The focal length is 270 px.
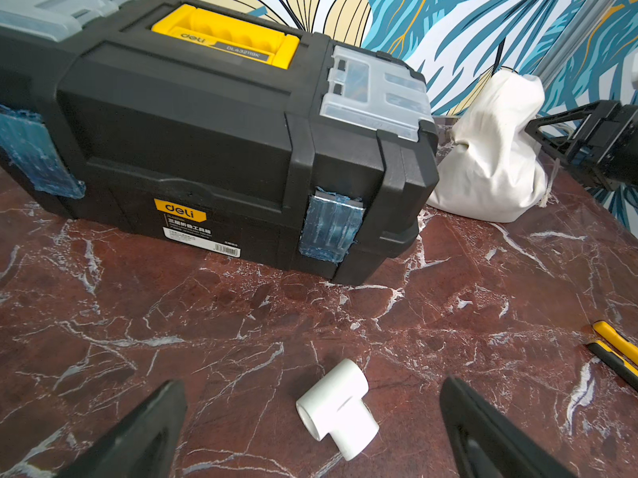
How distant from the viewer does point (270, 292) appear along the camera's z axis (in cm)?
31.0

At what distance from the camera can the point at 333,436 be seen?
0.227 m

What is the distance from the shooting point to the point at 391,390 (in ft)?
0.921

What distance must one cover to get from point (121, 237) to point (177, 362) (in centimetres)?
15.8

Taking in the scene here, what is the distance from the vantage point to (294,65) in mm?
239

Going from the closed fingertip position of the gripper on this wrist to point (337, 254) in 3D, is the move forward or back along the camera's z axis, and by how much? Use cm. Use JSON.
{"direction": "forward", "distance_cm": 16.3}

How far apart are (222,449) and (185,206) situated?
0.203 meters

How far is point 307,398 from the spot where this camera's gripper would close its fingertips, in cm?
15.7

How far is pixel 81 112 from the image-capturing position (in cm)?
18.9

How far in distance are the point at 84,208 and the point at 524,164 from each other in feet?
1.785

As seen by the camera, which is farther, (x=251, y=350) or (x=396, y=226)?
(x=251, y=350)

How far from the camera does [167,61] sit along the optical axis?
200 millimetres

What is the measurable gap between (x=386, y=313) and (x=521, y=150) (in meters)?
0.284

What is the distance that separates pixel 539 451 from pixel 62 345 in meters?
0.338

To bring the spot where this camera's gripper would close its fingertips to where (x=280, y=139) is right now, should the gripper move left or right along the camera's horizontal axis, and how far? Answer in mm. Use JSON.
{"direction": "left", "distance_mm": 26}

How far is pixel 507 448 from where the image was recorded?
0.065m

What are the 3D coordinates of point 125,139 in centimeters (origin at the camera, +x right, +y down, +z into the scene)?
(-15.0, -7.2, 20.3)

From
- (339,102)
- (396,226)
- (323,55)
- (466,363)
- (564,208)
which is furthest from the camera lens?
(564,208)

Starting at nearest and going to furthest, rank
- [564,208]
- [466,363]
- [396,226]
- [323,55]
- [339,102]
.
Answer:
[339,102] < [396,226] < [323,55] < [466,363] < [564,208]

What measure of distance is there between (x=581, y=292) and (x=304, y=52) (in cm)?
50.8

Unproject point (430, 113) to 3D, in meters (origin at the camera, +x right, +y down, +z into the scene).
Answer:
(0.098, -0.104, 0.240)

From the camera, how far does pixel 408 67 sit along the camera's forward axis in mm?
291

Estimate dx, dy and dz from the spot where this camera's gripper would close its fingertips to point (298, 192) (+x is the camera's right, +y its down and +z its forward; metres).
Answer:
(-0.014, -0.084, 0.117)

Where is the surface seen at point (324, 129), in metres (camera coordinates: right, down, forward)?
(0.004, -0.076, 0.198)

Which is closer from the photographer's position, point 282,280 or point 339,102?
point 339,102

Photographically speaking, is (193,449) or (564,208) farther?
(564,208)

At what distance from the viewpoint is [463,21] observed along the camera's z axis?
0.530m
